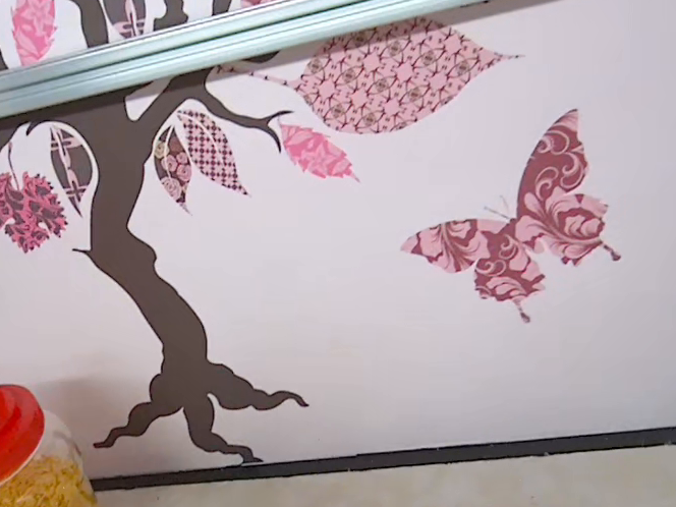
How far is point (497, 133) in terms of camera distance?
612 millimetres

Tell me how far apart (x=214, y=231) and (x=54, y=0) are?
9.02 inches

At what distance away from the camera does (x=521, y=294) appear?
671mm

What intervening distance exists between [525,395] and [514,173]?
22.1 cm

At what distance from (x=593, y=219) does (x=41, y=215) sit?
0.513 metres

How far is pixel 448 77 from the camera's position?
0.593 meters

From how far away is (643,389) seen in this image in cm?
71.0

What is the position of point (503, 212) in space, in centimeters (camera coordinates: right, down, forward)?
(14.0, -3.1, 64.0)

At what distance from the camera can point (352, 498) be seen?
684mm

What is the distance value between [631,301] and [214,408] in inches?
16.74

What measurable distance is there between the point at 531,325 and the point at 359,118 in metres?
0.251

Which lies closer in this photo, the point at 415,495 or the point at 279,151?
the point at 279,151

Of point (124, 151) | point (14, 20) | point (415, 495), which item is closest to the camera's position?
point (14, 20)

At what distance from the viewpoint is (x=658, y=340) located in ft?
2.253

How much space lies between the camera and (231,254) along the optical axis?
663mm

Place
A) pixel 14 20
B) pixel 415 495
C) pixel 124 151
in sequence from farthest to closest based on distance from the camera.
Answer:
pixel 415 495, pixel 124 151, pixel 14 20

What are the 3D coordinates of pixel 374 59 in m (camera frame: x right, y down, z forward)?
(0.024, -0.145, 0.587)

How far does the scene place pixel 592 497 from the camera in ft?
2.129

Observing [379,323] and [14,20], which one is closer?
[14,20]

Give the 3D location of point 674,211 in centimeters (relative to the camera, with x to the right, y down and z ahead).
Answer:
(27.9, -2.9, 63.5)

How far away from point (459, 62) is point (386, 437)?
369 millimetres

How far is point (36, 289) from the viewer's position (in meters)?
0.683
